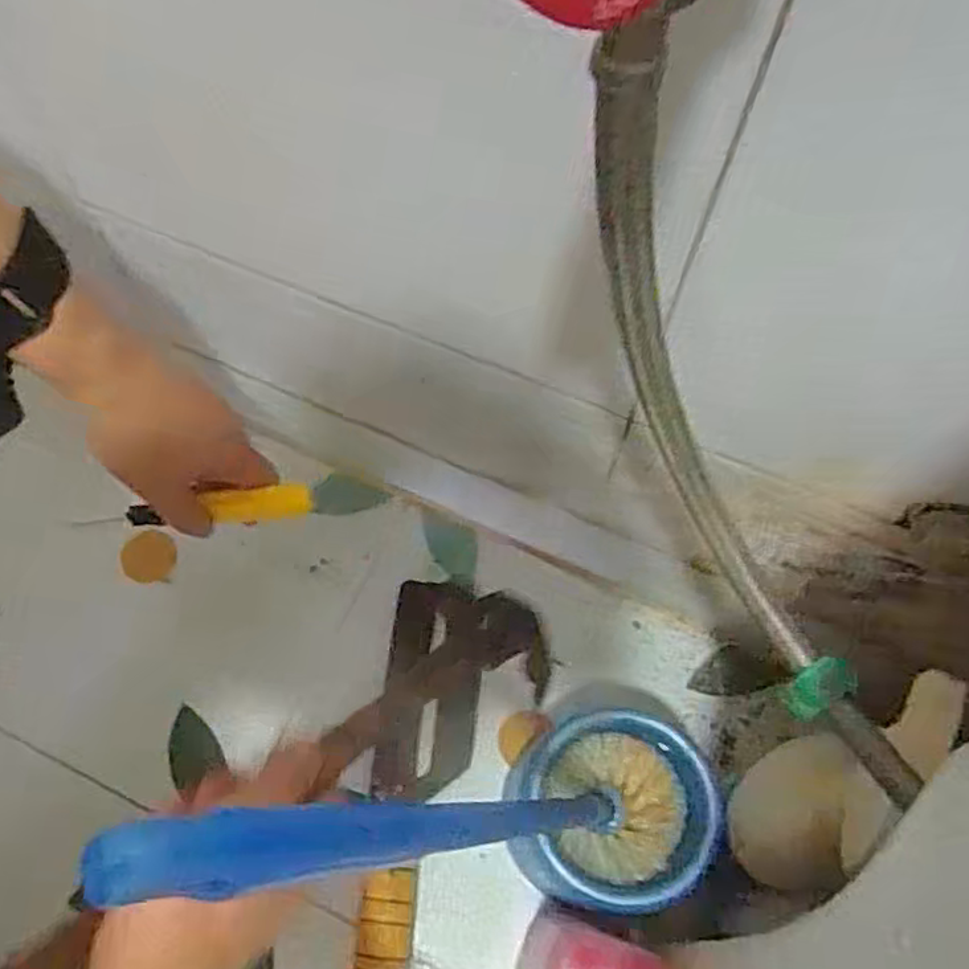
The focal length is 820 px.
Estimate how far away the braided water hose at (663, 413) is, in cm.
26.8
